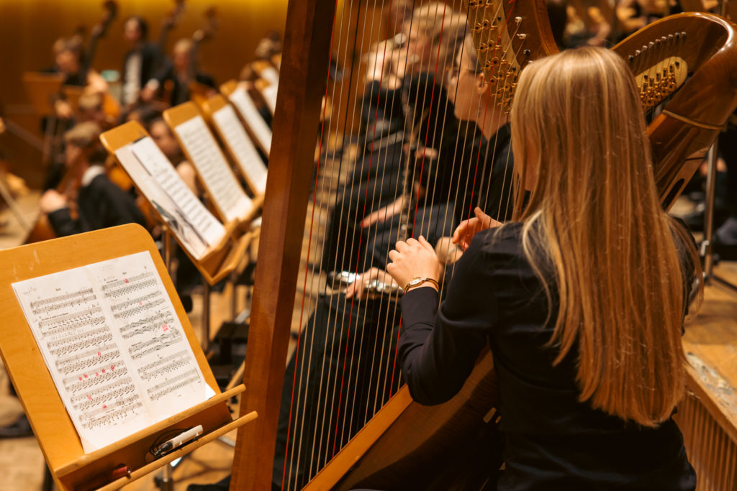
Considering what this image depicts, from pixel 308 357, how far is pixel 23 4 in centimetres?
800

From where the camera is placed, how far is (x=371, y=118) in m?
3.73

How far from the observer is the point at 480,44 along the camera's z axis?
4.15 ft

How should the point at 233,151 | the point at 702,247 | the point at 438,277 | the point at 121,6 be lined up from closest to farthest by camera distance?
the point at 438,277 < the point at 702,247 < the point at 233,151 < the point at 121,6

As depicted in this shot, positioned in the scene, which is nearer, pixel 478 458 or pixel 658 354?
pixel 658 354

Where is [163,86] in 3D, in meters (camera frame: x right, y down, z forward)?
(-2.07, -1.61, 6.45)

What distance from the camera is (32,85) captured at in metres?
6.44

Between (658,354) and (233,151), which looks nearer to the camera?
(658,354)

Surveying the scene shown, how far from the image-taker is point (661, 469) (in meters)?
1.01

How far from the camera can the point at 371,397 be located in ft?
5.11

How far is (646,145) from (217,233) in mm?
1602

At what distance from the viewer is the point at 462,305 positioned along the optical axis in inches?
37.9

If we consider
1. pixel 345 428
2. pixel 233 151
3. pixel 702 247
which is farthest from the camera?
pixel 233 151

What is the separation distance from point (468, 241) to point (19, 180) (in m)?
6.54

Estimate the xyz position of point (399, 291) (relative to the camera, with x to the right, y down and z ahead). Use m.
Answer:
(0.08, 0.12, 1.65)

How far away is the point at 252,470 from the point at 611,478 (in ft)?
2.12

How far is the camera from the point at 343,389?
5.66 feet

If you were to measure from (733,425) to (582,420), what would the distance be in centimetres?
83

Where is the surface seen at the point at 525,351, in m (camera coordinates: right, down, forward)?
(0.24, 0.16, 0.96)

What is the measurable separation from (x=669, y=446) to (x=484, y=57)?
0.78 m

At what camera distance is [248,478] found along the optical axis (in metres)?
1.21

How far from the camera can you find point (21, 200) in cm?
672

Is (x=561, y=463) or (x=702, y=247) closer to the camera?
(x=561, y=463)
